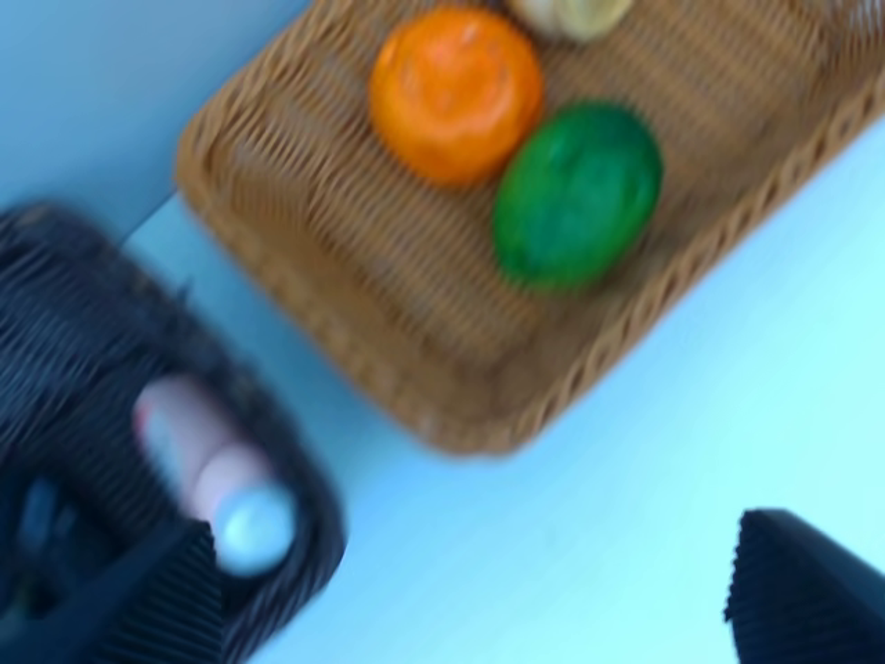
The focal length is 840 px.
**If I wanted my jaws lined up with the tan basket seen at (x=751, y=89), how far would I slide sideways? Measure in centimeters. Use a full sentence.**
The left/right displacement of the tan basket seen at (x=751, y=89) relative to the tool tip is 13.0 cm right.

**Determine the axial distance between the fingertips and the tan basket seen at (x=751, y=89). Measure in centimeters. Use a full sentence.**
The approach-axis offset between the TCP and the tan basket seen at (x=751, y=89) is 28.0 cm.

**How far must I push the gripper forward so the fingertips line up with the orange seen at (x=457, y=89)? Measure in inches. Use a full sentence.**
In the pointing direction, the distance still to close between the jaws and the orange seen at (x=457, y=89) is 9.5 in.

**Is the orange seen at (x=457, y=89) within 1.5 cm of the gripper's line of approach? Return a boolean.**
False

